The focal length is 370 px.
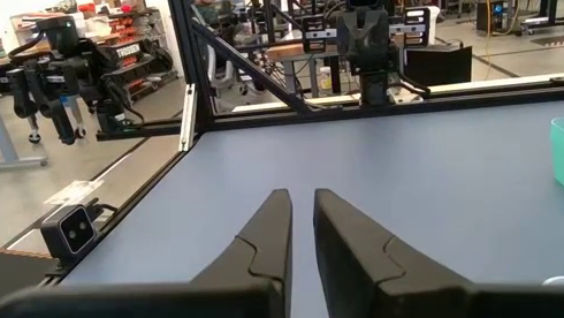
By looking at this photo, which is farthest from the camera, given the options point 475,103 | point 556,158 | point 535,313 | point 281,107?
point 281,107

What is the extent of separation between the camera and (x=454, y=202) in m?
0.43

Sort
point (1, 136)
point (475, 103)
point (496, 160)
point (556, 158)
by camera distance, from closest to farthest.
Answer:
point (556, 158) → point (496, 160) → point (475, 103) → point (1, 136)

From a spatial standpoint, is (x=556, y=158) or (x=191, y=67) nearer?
(x=556, y=158)

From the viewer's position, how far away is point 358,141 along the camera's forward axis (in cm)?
63.3

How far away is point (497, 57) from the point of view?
4.14m

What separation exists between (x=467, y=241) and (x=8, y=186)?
3.48 metres

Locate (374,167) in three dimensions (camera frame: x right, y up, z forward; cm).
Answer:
(12.9, -1.2, 53.5)

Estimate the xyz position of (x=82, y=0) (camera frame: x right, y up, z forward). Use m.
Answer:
(-2.588, 2.051, 4.624)

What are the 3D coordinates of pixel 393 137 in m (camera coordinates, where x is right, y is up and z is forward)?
(0.182, 0.036, 0.627)

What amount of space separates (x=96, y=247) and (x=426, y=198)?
398mm

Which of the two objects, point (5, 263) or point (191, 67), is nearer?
point (5, 263)

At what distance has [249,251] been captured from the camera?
69 millimetres

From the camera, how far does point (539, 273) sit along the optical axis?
318mm

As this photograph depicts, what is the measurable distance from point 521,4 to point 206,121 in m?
5.55

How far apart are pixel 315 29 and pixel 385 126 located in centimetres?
21.8

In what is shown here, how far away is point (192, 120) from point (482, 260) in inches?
22.56

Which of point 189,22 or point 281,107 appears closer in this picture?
point 189,22

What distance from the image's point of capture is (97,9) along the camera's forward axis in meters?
4.47

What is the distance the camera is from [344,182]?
50.8cm

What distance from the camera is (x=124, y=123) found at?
87.0 centimetres

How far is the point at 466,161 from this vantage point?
0.51 m

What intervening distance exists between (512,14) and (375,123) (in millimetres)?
5224
